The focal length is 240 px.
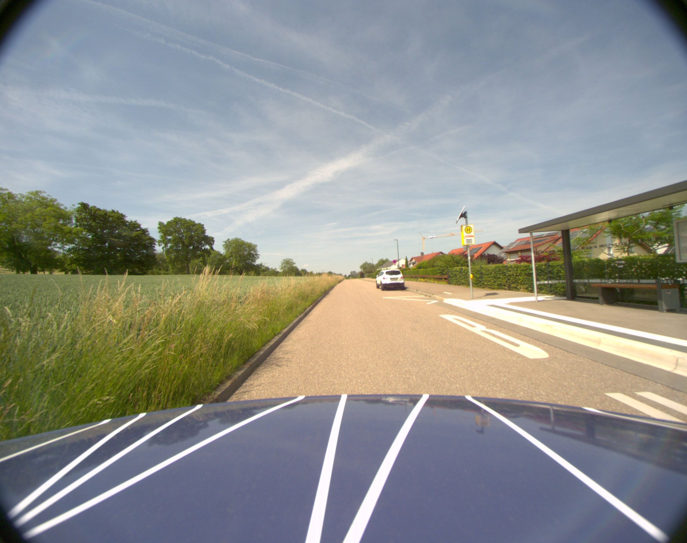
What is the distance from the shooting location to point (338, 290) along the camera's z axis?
22.2 m

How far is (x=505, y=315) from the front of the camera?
7.22m

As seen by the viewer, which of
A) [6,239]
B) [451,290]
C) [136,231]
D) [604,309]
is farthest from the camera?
[136,231]

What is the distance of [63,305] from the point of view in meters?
5.55

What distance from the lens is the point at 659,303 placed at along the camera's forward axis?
5546 mm

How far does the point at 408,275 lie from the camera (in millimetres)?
33051

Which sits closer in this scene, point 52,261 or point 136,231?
point 52,261

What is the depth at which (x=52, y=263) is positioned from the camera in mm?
37638

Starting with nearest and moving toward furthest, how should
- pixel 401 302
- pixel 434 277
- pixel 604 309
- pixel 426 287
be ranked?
1. pixel 604 309
2. pixel 401 302
3. pixel 426 287
4. pixel 434 277

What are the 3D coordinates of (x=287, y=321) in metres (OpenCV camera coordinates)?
(-1.70, 1.39, 7.11)

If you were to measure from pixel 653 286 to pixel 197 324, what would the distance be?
33.3 ft

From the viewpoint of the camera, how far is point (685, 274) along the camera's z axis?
5869mm

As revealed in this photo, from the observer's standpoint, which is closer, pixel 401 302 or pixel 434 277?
pixel 401 302

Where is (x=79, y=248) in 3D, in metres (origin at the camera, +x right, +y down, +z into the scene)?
(-43.02, -4.14, 39.07)

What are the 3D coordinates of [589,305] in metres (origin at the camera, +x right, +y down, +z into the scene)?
(7.78, 1.01, 7.67)

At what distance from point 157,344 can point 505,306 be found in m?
9.74

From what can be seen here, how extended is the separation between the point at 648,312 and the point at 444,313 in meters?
5.02

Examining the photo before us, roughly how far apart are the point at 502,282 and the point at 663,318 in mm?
7284

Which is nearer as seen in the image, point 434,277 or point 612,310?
point 612,310

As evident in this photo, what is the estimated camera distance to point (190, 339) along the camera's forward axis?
3.41 metres

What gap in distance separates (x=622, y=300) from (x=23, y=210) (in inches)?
2536

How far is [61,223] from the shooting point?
37.1 m

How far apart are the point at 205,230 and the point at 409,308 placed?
3342 inches
